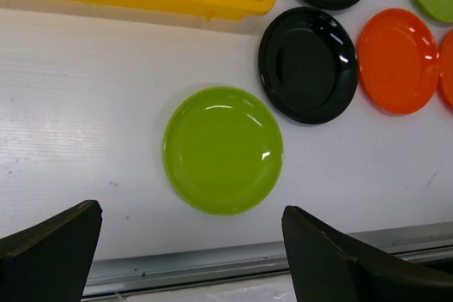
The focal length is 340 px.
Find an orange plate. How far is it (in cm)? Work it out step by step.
Position in the image: (398, 55)
Edges: (398, 9), (398, 113)
Apparent span = 113 - 9 = 104 px
Real span: about 15.0 cm
Distance from the camera = focal length * real span / apparent span = 340 * 15.0 / 104 = 49.0 cm
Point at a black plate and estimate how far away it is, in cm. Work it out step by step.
Position in the image: (307, 53)
Edges: (295, 9), (320, 123)
Apparent span = sqrt((320 - 295)^2 + (123 - 9)^2) = 117 px
Real span: about 14.8 cm
Distance from the camera = focal length * real span / apparent span = 340 * 14.8 / 117 = 43.0 cm
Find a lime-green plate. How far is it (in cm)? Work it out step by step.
Position in the image: (223, 145)
Edges: (223, 87), (223, 214)
Apparent span = 214 - 87 = 127 px
Real span: about 14.9 cm
Distance from the camera = focal length * real span / apparent span = 340 * 14.9 / 127 = 39.9 cm
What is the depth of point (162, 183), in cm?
38.9
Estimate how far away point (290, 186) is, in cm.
44.1
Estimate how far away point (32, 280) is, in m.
0.093
